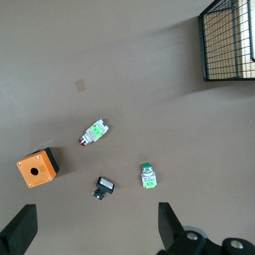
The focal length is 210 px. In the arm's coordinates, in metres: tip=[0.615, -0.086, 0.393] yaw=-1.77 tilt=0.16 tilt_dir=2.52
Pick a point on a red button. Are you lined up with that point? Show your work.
Red button: pixel (91, 135)
Going straight down, the gripper lands at: (118, 117)
Offset right in the image ≈ -0.068 m
Offset up in the image ≈ -0.040 m
Image right, in the arm's axes = (cos(yaw), sin(yaw)) = (cos(-1.77), sin(-1.77)) = (-0.198, -0.980)
Image up, in the arm's axes = (-sin(yaw), cos(yaw)) = (0.980, -0.198)
Move = offset right × image right + offset up × image up = -0.068 × (-0.198, -0.980) + (-0.040) × (0.980, -0.198) = (-0.026, 0.075) m
New position = tip + move = (0.615, -0.086) + (-0.026, 0.075) = (0.589, -0.011) m
Distance to move = √((-0.026)² + 0.075²) = 0.079 m
Lined up (within 0.02 m)? 0.079 ≥ 0.02, so no
